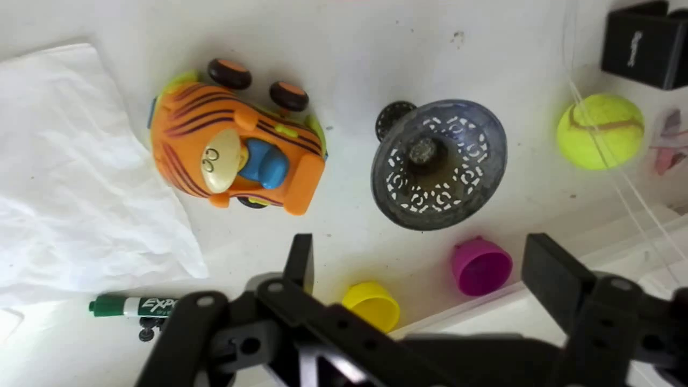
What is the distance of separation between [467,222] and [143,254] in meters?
0.31

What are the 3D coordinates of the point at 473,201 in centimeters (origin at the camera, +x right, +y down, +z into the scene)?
(9.4, 0.4, 29.5)

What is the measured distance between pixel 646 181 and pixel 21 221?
1.917 ft

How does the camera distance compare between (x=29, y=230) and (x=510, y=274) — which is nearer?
(x=29, y=230)

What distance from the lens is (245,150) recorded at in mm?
261

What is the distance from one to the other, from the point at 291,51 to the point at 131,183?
16.1 cm

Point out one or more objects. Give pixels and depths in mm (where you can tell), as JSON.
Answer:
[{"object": "grey knob", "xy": [423, 151]}, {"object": "purple cup", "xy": [481, 267], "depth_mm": 413}]

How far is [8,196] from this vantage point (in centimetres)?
29.1

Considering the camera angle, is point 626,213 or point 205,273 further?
point 626,213

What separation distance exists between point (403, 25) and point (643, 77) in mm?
193

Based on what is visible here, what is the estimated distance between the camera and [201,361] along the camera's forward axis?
8.7 cm

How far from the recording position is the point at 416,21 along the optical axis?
294 millimetres

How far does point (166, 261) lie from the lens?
354 mm

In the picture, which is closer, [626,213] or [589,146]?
[589,146]

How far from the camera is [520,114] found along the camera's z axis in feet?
1.15

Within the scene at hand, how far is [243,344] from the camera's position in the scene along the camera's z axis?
112 millimetres

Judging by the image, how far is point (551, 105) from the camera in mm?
353

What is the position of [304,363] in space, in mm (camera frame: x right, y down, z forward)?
(-10, 41, 97)
